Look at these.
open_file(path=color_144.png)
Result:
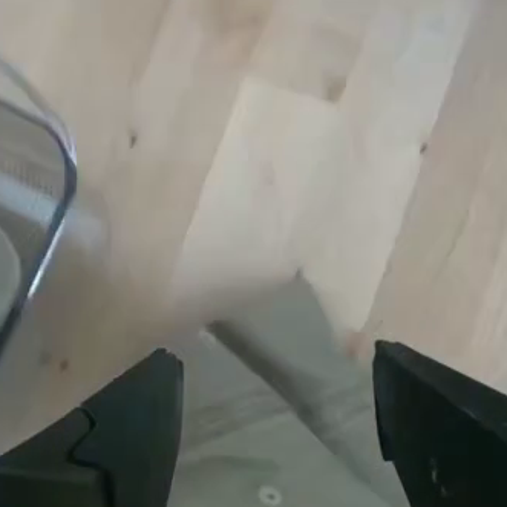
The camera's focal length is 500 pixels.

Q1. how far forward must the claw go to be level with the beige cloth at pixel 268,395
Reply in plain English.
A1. 64mm.

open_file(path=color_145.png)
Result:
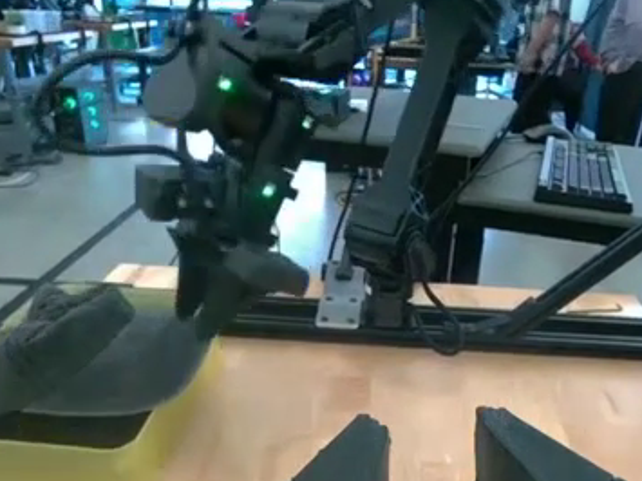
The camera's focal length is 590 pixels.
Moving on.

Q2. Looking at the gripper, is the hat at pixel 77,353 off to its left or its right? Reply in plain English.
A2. The hat at pixel 77,353? left.

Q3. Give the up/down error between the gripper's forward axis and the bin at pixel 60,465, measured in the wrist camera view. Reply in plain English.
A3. That's 188mm down, gripper frame.

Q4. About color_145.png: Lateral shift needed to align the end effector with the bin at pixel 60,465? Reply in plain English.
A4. 239mm left to line up with the bin at pixel 60,465.

